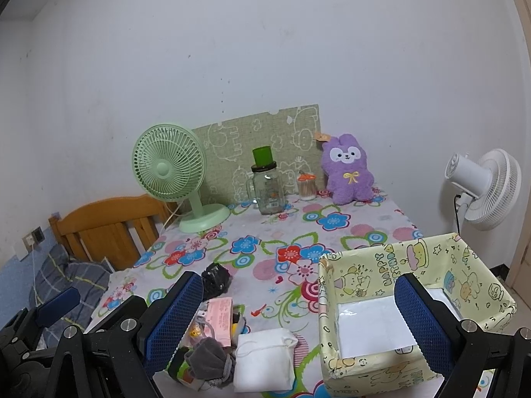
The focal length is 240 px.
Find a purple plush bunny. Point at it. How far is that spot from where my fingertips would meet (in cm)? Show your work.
Where the fingertips would meet: pixel (300, 273), depth ≈ 12.9 cm
Purple plush bunny: pixel (343, 158), depth ≈ 65.4 cm
Forward = object depth − fingertip depth = 65.4 − 12.9 = 52.5 cm
Right of the fingertips ≈ 12.8 cm
Down from the fingertips ≈ -17.6 cm
Distance = √(forward² + right² + down²) = √(52.5² + 12.8² + (-17.6)²) = 56.8 cm
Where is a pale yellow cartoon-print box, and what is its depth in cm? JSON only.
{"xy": [444, 262], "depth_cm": 28.2}
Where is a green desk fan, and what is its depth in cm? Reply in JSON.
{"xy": [168, 162], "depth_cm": 51.8}
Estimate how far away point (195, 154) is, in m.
0.542
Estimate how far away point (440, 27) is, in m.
0.551
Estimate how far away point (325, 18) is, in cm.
57.1
